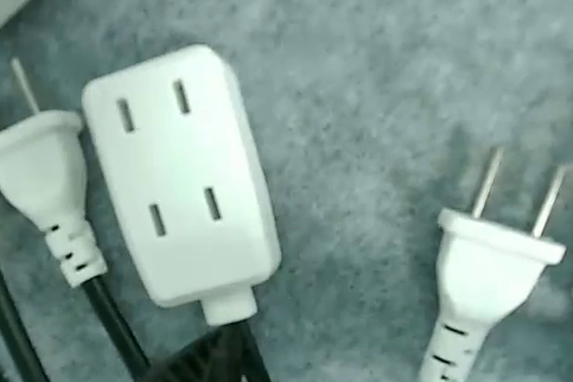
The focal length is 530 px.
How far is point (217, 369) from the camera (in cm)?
10.8
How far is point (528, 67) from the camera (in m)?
0.112
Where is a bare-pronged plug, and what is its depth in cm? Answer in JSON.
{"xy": [488, 271], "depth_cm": 10.9}
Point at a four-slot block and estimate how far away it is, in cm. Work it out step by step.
Location: (180, 178)
Endpoints: (150, 61), (231, 321)
Size in pixels = √((231 - 150)² + (321 - 61)²) = 272 px
Actual size ≈ 5.7 cm
Depth = focal length × actual size / size in pixels = 530 × 5.7 / 272 = 11.1 cm
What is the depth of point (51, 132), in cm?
11.8
